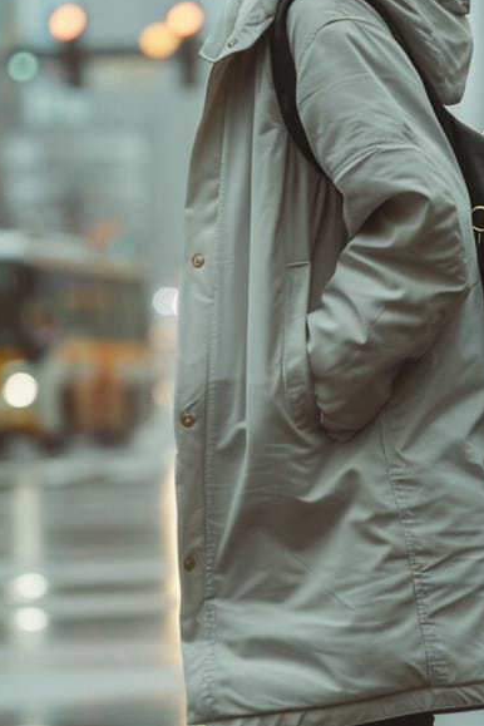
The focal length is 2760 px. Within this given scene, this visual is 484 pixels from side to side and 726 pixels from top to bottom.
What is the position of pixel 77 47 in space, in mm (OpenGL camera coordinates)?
(-2073, 3975, -34917)

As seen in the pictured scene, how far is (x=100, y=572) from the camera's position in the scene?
15.2m

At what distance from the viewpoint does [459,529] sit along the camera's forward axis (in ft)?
11.2

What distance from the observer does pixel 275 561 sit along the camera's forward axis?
3465mm

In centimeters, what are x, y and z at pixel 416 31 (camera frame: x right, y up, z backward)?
(22, 43, -355)

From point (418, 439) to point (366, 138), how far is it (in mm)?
380

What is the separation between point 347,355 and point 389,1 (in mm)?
484

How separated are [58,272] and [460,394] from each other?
38.4 metres

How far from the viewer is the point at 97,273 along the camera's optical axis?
45140mm

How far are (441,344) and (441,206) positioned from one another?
19cm

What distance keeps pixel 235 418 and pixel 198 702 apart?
363 mm

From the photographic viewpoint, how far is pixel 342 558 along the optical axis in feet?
11.2

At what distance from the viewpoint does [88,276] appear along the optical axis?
44.4m

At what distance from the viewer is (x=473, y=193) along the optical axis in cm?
360

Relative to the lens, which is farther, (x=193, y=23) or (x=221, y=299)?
(x=193, y=23)

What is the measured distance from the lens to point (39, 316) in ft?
129

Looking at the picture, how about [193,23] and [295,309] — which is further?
[193,23]

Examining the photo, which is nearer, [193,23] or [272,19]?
[272,19]

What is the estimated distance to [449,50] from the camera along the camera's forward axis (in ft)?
11.8

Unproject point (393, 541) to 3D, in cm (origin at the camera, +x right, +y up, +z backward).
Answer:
(19, -22, -339)

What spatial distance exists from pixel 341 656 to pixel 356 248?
1.65 ft
